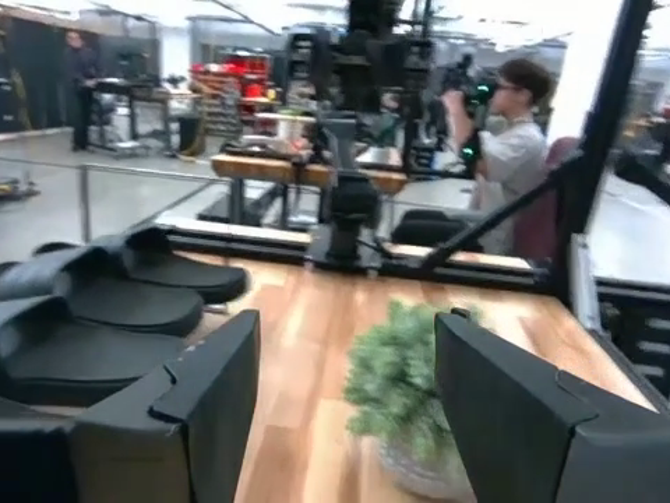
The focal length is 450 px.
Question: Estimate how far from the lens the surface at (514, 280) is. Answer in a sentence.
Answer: It's about 794 millimeters away.

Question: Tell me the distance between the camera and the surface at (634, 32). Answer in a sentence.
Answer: That's 640 millimeters.

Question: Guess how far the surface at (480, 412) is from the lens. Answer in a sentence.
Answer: The camera is 81 millimeters from the surface at (480, 412).

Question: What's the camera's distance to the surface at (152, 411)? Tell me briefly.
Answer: Looks like 60 millimeters.

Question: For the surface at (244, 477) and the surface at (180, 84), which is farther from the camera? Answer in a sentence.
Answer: The surface at (180, 84) is further.

